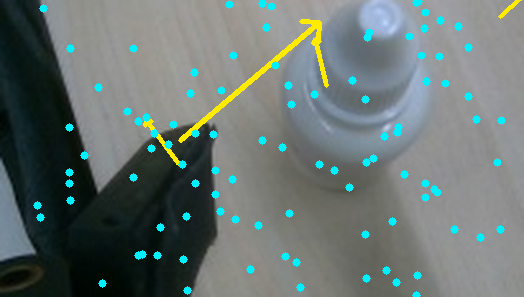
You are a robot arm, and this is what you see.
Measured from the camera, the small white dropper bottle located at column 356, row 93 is 8.9 cm away.
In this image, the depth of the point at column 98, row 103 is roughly 16.4 cm.
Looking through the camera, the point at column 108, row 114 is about 16.4 cm away.
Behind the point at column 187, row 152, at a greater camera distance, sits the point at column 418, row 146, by 6.5 cm.
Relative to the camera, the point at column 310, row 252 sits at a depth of 15.3 cm.
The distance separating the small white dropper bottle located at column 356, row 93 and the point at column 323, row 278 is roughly 7.6 cm.
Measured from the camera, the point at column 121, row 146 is 16.2 cm away.
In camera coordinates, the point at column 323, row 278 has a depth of 15.1 cm.
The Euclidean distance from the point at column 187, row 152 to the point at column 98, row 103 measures 8.3 cm.
